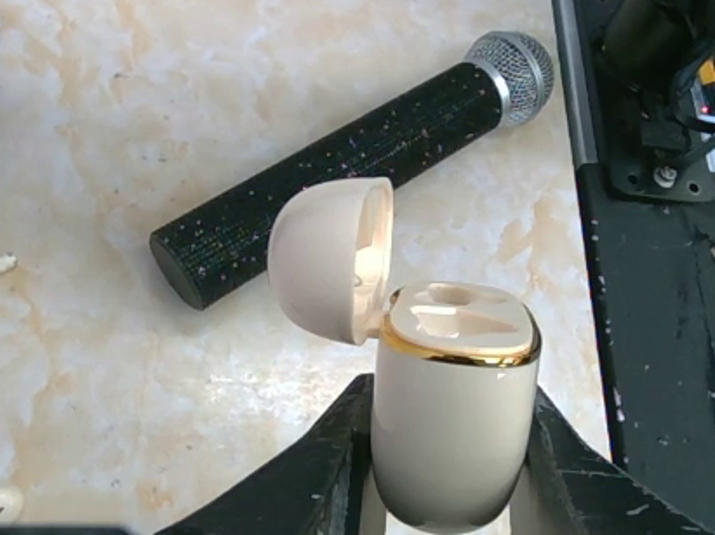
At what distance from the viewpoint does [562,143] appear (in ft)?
1.423

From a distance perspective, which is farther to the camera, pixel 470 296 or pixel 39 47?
pixel 39 47

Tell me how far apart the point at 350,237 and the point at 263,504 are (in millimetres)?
48

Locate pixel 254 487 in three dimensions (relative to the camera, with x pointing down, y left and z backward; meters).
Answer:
(0.027, 0.012, -0.093)

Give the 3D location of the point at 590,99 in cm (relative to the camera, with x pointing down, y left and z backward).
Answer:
(-10.2, -14.2, -44.8)

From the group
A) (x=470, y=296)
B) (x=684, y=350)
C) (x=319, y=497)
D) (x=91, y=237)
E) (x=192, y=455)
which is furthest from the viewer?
(x=684, y=350)

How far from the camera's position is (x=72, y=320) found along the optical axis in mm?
332

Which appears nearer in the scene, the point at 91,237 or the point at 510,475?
the point at 510,475

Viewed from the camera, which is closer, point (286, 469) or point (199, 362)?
point (286, 469)

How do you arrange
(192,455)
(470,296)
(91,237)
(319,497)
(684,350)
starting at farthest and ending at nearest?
(684,350) > (91,237) > (192,455) > (470,296) > (319,497)

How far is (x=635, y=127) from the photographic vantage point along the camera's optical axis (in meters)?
0.435

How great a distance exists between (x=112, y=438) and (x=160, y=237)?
3.30 inches

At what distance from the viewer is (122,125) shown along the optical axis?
14.93 inches

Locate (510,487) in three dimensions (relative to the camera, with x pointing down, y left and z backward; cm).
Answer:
(3.0, -2.1, -10.1)

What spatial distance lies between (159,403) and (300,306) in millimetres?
218

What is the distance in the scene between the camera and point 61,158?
1.196 feet

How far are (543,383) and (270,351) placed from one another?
13.3 cm

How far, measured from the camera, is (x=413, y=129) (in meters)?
0.367

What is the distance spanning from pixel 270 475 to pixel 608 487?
0.138 ft

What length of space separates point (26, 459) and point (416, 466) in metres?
0.254

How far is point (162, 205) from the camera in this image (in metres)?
0.364

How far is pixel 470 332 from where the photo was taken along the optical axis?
0.098 meters

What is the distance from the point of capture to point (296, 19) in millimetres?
432
